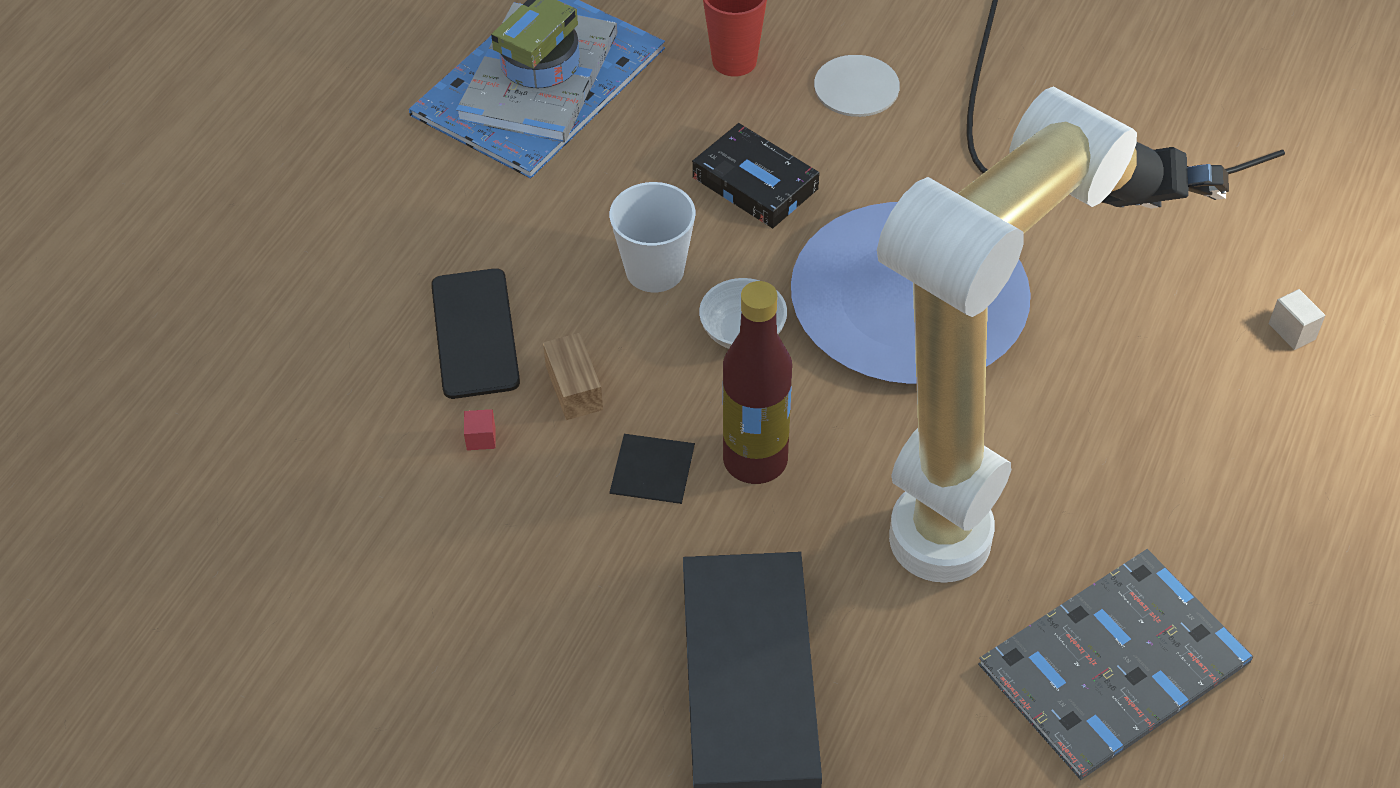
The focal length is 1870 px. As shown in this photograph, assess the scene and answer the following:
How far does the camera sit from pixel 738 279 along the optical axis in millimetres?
1815

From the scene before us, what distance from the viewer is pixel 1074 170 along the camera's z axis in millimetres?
1422

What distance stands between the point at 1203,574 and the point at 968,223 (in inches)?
21.24

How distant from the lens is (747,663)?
1557 millimetres

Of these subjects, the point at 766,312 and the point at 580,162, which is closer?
the point at 766,312

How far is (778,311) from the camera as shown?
1.80 metres

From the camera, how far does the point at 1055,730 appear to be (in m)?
1.54

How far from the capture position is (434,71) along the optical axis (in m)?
2.04

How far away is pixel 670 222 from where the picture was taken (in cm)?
184.7

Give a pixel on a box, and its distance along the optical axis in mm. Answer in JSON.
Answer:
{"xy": [755, 175], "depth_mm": 1904}

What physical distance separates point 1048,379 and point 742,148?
0.40m

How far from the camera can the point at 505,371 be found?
177.7 cm

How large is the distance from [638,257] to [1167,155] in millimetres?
505

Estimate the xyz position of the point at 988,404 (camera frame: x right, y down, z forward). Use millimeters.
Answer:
(271, 10, 1758)

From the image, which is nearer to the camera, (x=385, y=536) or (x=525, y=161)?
(x=385, y=536)

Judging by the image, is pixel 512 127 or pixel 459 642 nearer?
pixel 459 642

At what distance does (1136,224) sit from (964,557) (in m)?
0.47

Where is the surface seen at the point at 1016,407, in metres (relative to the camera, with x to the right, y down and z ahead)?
(0.297, 0.013, 1.755)
